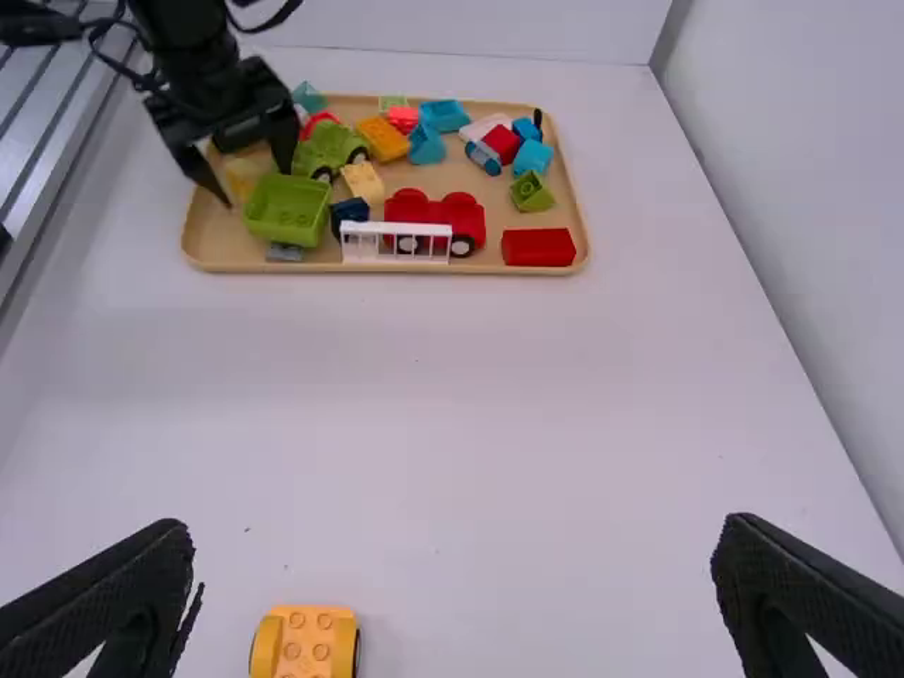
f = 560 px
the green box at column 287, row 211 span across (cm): 7.0
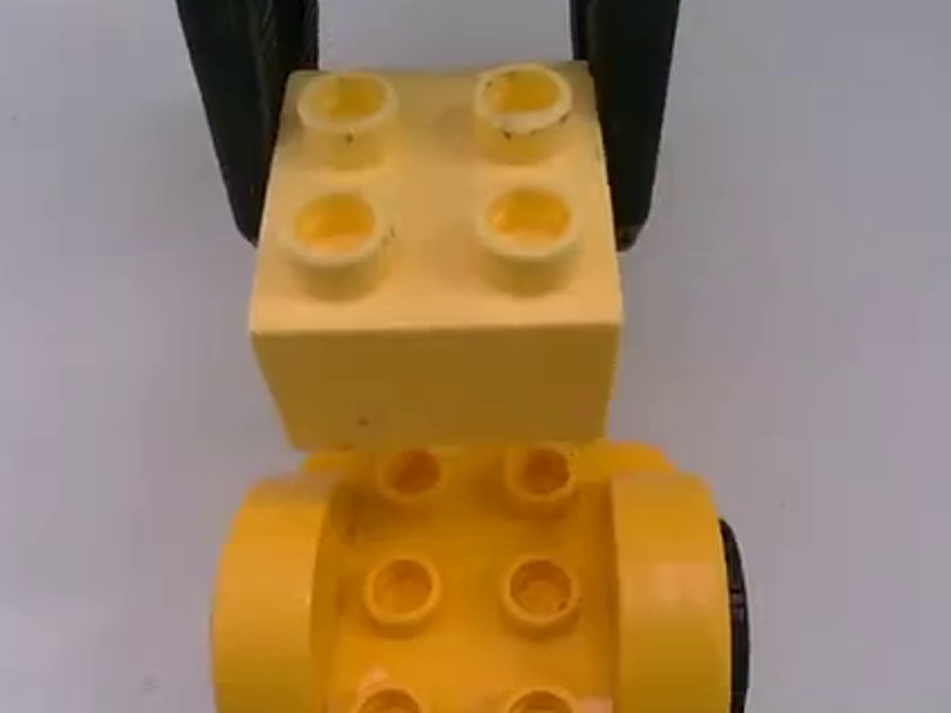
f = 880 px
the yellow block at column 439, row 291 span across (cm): 3.1
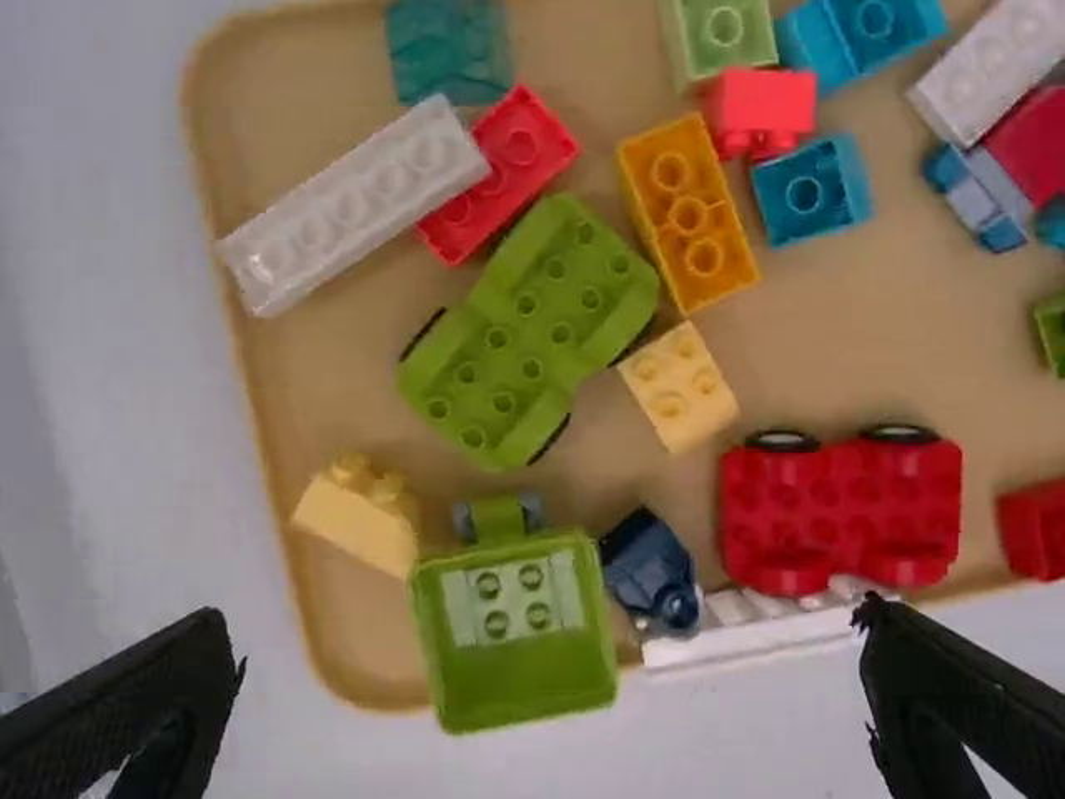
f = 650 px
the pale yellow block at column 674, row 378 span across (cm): 3.1
